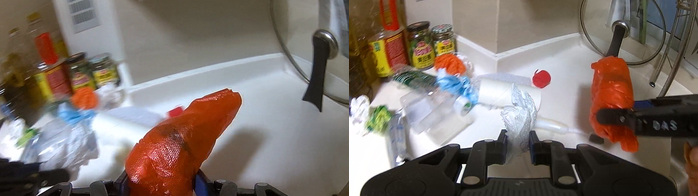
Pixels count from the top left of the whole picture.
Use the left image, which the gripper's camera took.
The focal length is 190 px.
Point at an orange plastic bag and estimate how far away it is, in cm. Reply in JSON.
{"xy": [176, 149], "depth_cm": 12.0}
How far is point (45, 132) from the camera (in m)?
0.363
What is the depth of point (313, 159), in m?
0.226
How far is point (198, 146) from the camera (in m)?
0.124
